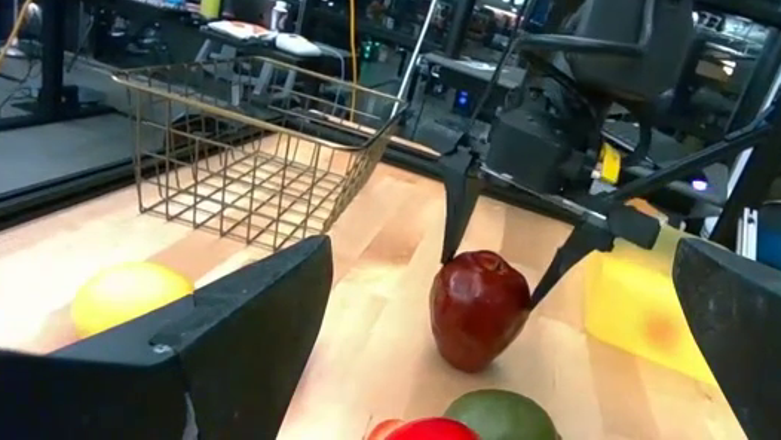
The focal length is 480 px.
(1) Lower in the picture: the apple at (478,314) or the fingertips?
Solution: The apple at (478,314).
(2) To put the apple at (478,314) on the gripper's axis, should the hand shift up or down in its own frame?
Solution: Down.
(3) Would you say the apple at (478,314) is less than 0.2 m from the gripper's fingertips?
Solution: No.
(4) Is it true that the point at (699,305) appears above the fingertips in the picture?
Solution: No.
